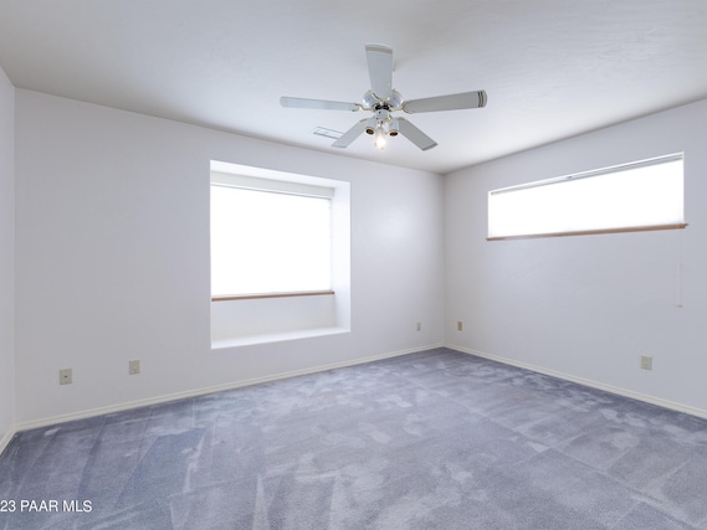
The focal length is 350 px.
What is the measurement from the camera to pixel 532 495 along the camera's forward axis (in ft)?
5.78

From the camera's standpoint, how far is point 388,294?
455 cm

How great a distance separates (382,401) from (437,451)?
87 cm

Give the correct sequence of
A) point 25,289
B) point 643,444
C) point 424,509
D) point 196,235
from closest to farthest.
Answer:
1. point 424,509
2. point 643,444
3. point 25,289
4. point 196,235

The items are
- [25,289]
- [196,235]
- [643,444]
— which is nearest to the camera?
[643,444]

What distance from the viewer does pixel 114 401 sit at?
295 cm

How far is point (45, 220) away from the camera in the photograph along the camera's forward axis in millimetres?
2740

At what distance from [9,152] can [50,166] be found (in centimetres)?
23

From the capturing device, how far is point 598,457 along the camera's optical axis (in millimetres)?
2083

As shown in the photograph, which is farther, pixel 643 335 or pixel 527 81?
pixel 643 335

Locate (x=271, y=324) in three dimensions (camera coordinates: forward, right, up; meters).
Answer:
(4.18, -0.95, -0.70)

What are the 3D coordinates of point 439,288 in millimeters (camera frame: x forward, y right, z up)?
(4970, 1239, -339)

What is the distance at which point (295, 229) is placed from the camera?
443 centimetres

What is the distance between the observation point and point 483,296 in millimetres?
4422

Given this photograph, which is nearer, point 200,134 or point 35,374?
point 35,374

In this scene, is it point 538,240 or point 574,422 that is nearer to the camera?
point 574,422

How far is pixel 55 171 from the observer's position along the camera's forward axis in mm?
2771

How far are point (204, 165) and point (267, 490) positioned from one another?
9.07 feet

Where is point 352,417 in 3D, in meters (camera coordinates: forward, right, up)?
(2.72, 0.00, -1.18)

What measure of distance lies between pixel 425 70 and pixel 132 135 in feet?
8.05

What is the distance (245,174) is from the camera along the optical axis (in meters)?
3.93

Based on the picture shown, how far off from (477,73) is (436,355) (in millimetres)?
3287

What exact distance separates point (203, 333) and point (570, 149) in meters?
4.04
